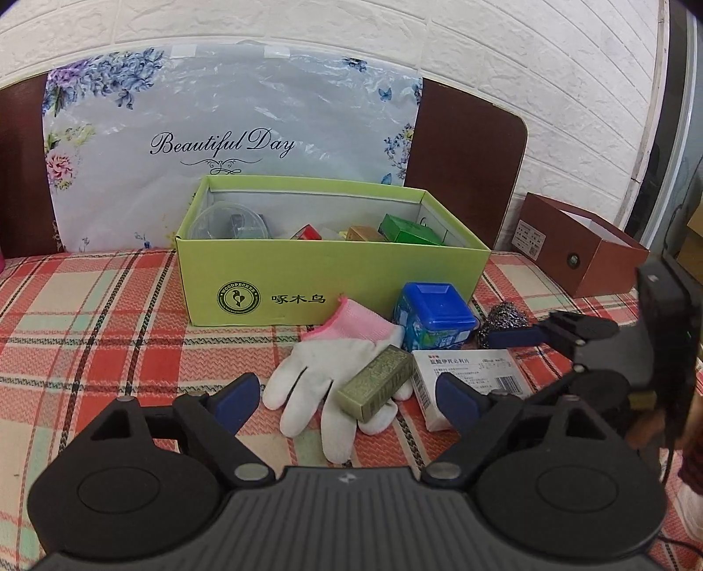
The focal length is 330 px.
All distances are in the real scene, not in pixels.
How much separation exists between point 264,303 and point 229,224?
0.497 feet

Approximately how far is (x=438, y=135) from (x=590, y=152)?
16.40 inches

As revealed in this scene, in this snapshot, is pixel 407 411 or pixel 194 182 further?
pixel 194 182

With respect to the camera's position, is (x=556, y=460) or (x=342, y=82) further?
(x=342, y=82)

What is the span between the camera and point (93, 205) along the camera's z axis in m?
0.31

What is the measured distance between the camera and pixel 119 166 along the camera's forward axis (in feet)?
0.97

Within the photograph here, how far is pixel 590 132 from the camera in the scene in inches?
18.51

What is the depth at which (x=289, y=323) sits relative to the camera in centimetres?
28.9

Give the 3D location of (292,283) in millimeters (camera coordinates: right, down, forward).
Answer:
(-44, -11, 262)

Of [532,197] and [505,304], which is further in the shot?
[532,197]

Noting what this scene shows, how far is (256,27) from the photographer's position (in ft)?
0.89

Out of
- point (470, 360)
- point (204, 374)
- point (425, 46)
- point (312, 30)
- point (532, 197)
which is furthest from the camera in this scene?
point (532, 197)

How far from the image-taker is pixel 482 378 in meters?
0.25

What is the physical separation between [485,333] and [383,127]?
27.4cm

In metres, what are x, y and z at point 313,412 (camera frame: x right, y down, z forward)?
(-0.023, 0.081, 0.219)

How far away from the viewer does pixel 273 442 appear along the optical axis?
0.649ft

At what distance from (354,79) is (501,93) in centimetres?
25.0

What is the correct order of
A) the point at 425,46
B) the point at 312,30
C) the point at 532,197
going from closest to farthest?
the point at 312,30 → the point at 425,46 → the point at 532,197

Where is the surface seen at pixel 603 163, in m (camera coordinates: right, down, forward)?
(0.584, -0.305, 0.526)

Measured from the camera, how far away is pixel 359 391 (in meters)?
0.21

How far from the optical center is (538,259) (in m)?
0.49

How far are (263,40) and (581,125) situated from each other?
59.1 cm

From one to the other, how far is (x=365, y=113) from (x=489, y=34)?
250 millimetres
